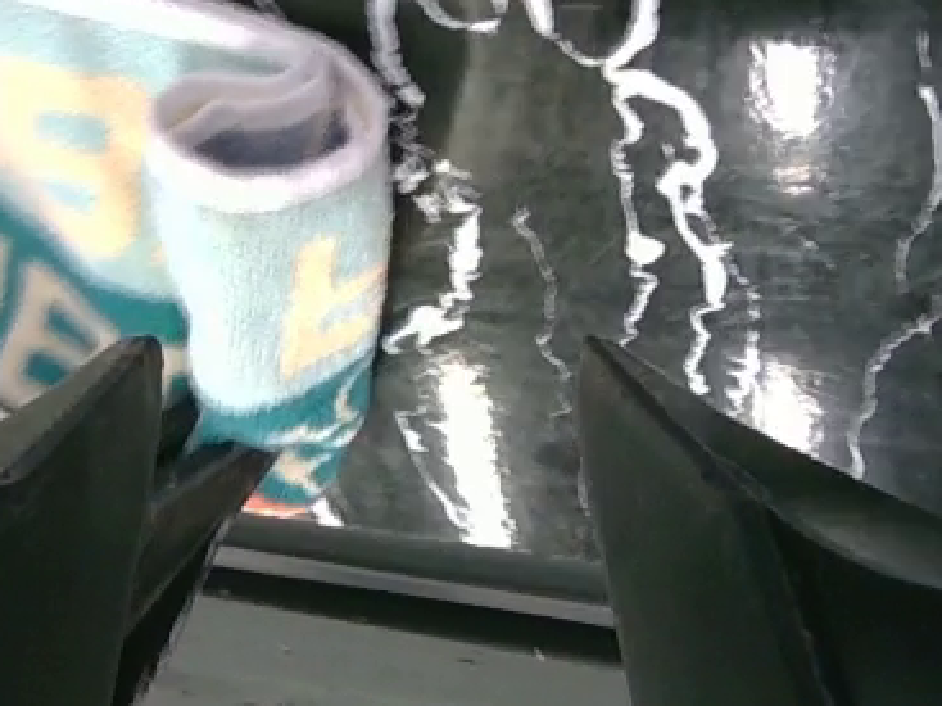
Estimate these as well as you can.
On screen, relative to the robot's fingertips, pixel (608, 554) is lower.
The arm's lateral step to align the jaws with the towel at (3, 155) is 3 inches to the left.
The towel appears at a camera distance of 9 inches.
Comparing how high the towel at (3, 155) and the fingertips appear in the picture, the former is higher.
